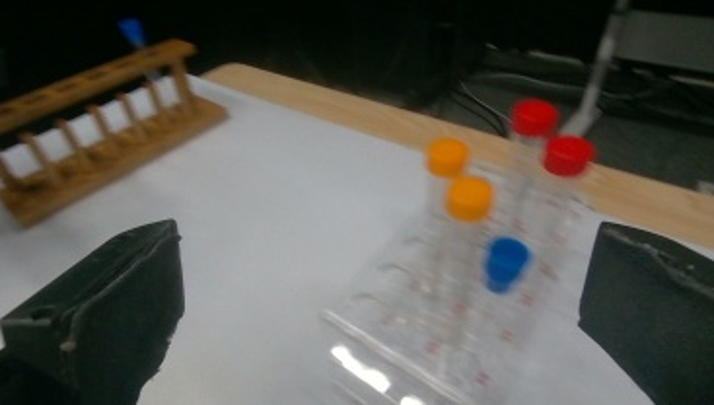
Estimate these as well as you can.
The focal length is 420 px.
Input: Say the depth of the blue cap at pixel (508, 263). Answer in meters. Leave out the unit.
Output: 0.162
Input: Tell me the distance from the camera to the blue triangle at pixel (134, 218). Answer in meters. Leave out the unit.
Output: Not found
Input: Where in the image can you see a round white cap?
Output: No round white cap in view
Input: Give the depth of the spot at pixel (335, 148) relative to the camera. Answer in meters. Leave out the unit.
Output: 0.442
